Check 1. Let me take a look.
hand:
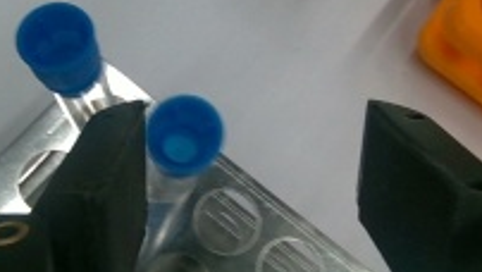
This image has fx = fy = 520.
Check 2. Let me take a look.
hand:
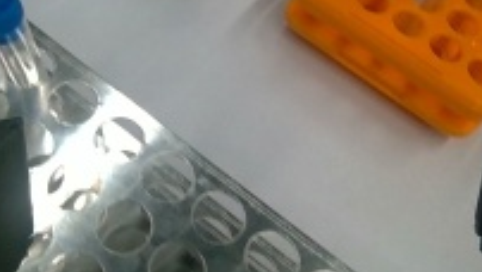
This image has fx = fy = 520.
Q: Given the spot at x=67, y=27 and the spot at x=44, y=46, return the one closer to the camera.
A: The spot at x=44, y=46 is the nearer one.
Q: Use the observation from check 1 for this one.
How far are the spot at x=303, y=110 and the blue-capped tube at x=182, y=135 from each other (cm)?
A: The distance is about 17.1 centimeters.
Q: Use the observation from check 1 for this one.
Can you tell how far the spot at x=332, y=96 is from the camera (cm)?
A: Depth: 25.7 centimeters.
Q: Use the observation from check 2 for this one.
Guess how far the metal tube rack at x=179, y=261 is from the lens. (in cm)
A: Roughly 17.7 centimeters.
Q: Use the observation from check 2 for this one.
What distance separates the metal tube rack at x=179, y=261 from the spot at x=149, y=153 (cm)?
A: Roughly 4.1 centimeters in a straight line.
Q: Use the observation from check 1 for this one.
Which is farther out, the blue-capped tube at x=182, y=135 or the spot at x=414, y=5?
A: The spot at x=414, y=5 is the more distant one.
